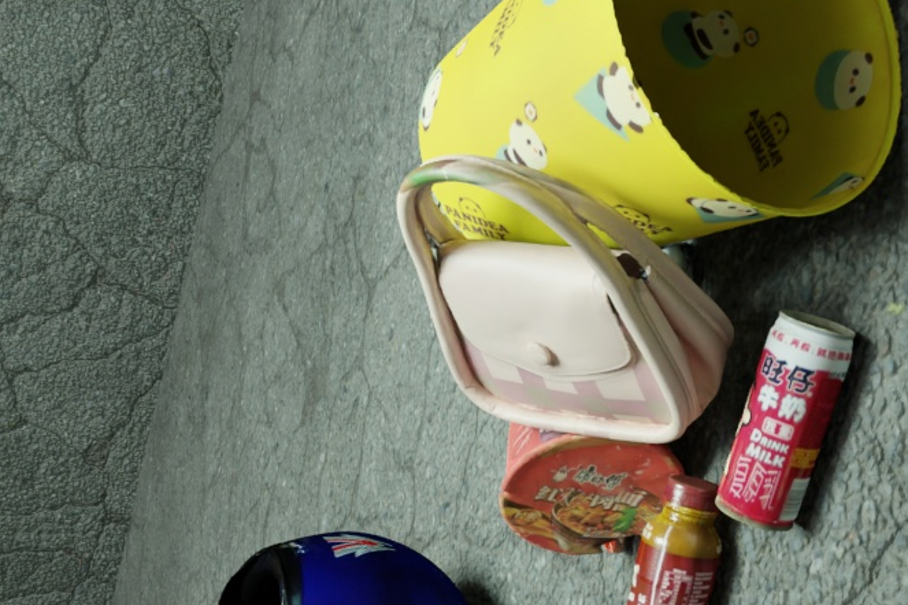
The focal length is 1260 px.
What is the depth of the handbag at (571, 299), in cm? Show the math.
Edges: (395, 210), (722, 374)
Physical span ≈ 23.5 cm
Span in pixels = sqrt((722 - 395)^2 + (374 - 210)^2) = 366 px
Distance from the camera = focal length * physical span / span in pixels = 1260 * 23.5 / 366 = 80.9 cm
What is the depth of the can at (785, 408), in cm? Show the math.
Edges: (819, 317), (749, 523)
Physical span ≈ 13.8 cm
Span in pixels = sqrt((819 - 749)^2 + (523 - 317)^2) = 218 px
Distance from the camera = focal length * physical span / span in pixels = 1260 * 13.8 / 218 = 79.8 cm
